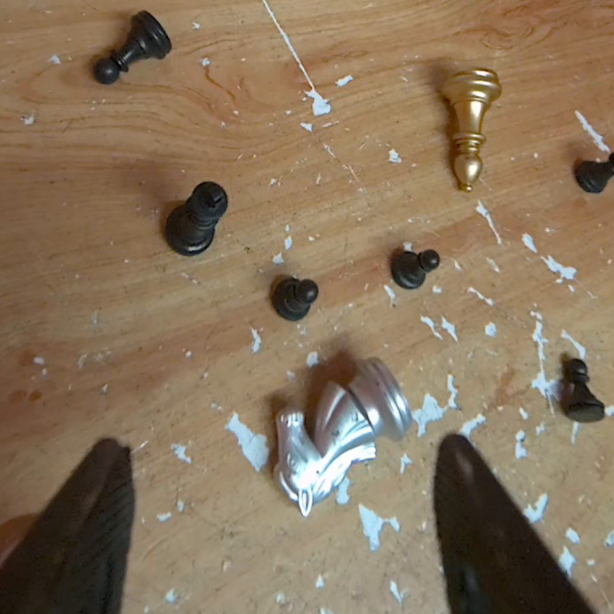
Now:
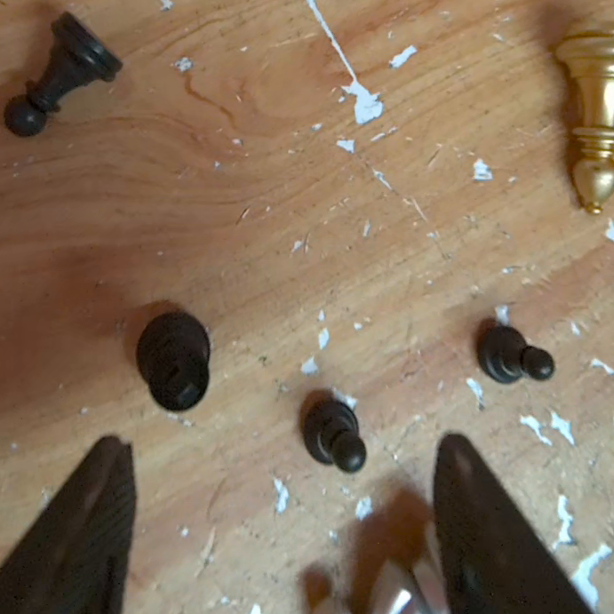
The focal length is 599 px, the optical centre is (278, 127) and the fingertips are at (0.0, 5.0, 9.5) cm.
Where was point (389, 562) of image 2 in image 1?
[331, 381]
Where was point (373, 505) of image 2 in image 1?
[319, 358]
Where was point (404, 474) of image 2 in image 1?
[341, 341]
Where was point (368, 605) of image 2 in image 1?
[315, 404]
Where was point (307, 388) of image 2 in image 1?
[276, 272]
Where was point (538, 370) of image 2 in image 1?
[433, 288]
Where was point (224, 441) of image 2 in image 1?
[218, 297]
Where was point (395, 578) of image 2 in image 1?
[335, 387]
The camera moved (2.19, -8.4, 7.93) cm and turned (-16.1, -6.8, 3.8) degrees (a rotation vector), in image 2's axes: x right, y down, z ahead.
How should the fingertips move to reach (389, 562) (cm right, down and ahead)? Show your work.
Match in image 1: (331, 381)
Lens distortion: small
Without the rotation = (331, 381) rotated by (16.1, 6.8, -3.8) degrees = (408, 196)
Disparity in y = 196 - 562 = -366 px
Pixels from centre = 196 - 127 = 69 px
Depth = (focal length · move down - pixels from centre · move ahead) / disparity = (599 · (-8.4) - 69 · 7.93) / (-366) = (-5031.6 - 547.17) / (-366) = -5578.77 / (-366) = 15.2 cm
Right of the camera ≈ 2.8 cm
Down from the camera ≈ 10.4 cm
From the fingertips = (right, down, depth) - fingertips = (2.8, 10.4, 15.2) - (0.0, 5.0, 9.5) = (2.8, 5.4, 5.7) cm
Between the fingers? no
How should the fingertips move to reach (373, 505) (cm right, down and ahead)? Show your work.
Match in image 1: (319, 358)
Lens distortion: small
Without the rotation = (319, 358) rotated by (16.1, 6.8, -3.8) degrees = (396, 176)
Disparity in y = 176 - 505 = -329 px
Pixels from centre = 176 - 127 = 49 px
Depth = (focal length · move down - pixels from centre · move ahead) / disparity = (599 · (-8.4) - 49 · 7.93) / (-329) = (-5031.6 - 388.57) / (-329) = -5420.17 / (-329) = 16.5 cm
Right of the camera ≈ 2.6 cm
Down from the camera ≈ 9.8 cm
From the fingertips = (right, down, depth) - fingertips = (2.6, 9.8, 16.5) - (0.0, 5.0, 9.5) = (2.6, 4.8, 7.0) cm
Between the fingers? no
